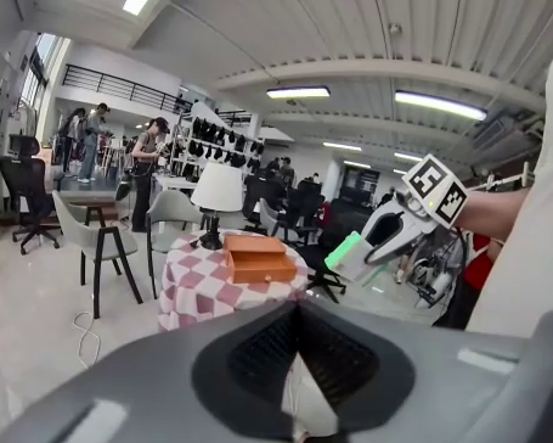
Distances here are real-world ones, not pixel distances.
* **direct distance the spot at x=389, y=146–the spot at x=190, y=167:** 16 ft
* **Distance (the spot at x=339, y=355, the spot at x=144, y=145):** 9 ft
* **camera distance difference the spot at x=389, y=146 vs the spot at x=144, y=145:** 7 ft
* **range the spot at x=225, y=170 to the spot at x=295, y=237:** 5 ft
* **the spot at x=209, y=299 vs the spot at x=339, y=355 farther:** the spot at x=209, y=299
* **depth to the spot at x=295, y=237:** 7 ft
